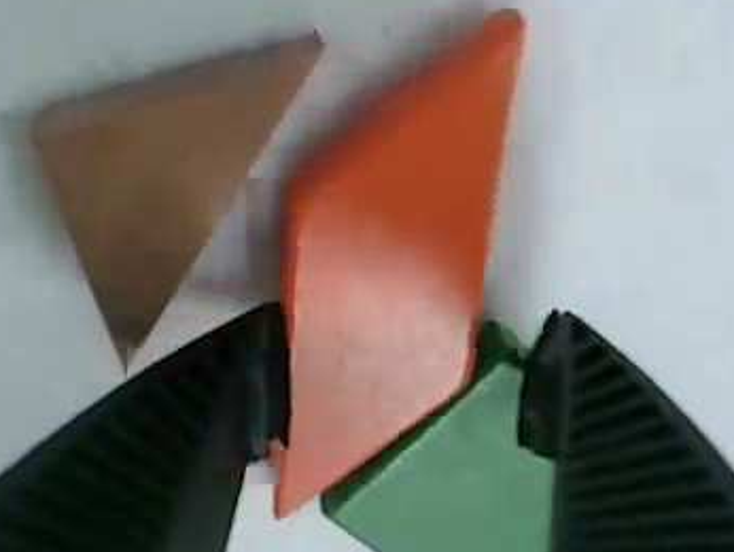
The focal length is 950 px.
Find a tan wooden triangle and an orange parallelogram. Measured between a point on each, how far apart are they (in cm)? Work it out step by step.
Tan wooden triangle: at (155, 158), depth ≈ 11.1 cm
Orange parallelogram: at (399, 230), depth ≈ 11.2 cm
Gap in the image plane ≈ 3.0 cm
Depth gap = 11.2 − 11.1 = 0.1 cm
Total distance = √(gap in the image plane² + depth gap²) = √(3.0² + 0.1²) = 3.0 cm
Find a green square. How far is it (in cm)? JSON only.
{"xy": [452, 508], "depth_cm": 12.9}
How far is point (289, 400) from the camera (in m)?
0.12
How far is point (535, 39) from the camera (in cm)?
11.5
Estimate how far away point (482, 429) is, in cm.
12.4
